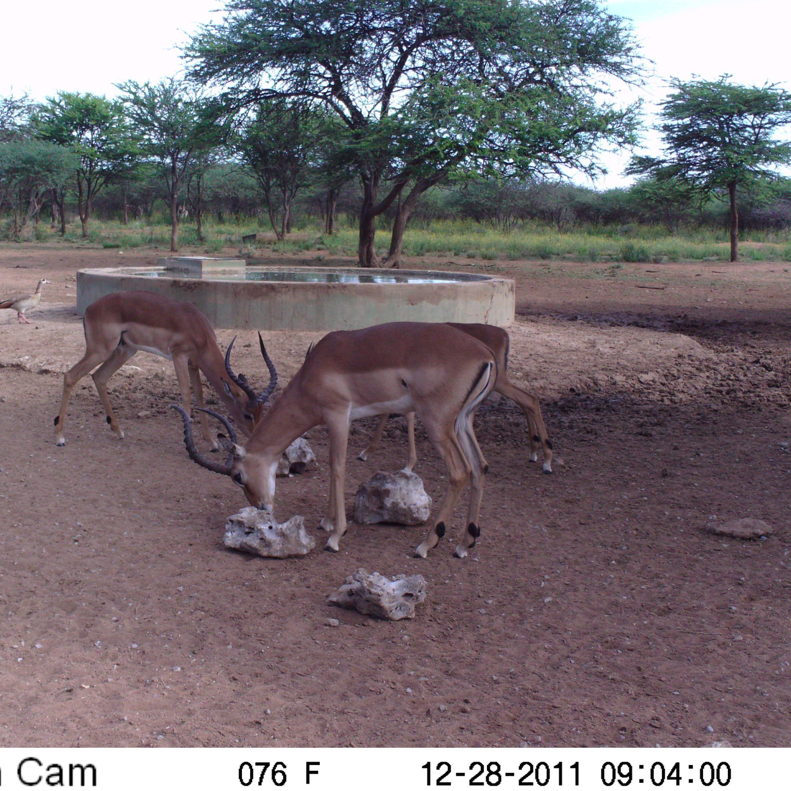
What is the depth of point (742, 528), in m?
5.00
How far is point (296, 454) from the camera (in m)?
6.23
